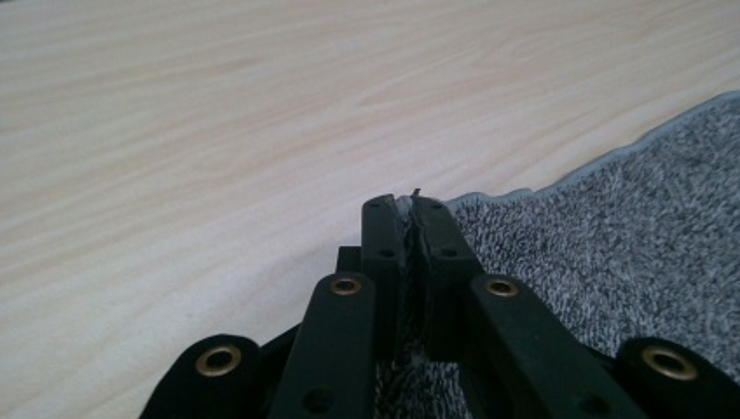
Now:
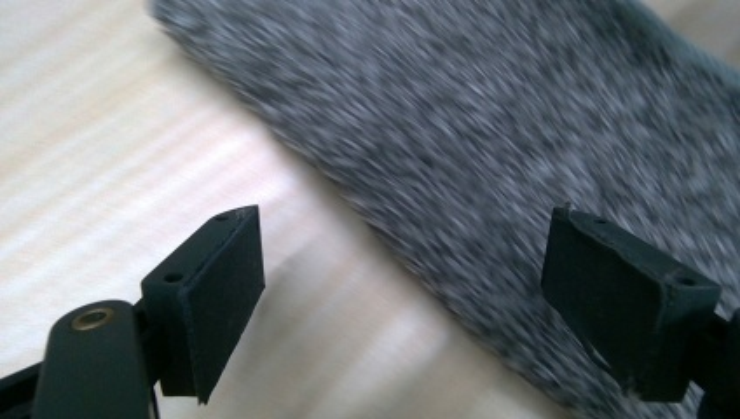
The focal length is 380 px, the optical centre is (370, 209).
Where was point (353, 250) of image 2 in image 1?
out of view
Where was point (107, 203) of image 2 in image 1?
out of view
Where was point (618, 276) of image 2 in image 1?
on the gripper
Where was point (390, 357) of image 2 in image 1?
out of view
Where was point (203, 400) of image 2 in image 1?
on the gripper
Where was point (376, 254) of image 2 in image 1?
out of view
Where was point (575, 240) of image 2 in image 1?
on the gripper
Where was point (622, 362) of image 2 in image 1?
on the gripper
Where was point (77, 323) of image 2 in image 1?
on the gripper
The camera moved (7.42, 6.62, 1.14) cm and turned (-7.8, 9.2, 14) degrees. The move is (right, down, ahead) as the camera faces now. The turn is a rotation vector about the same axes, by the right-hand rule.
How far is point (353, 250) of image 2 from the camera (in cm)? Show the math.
In image 1: out of view, so can't triangulate
Depth by eye ≈ 11.6 cm
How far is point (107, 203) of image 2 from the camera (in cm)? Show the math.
In image 1: out of view, so can't triangulate
Depth by eye ≈ 11.6 cm
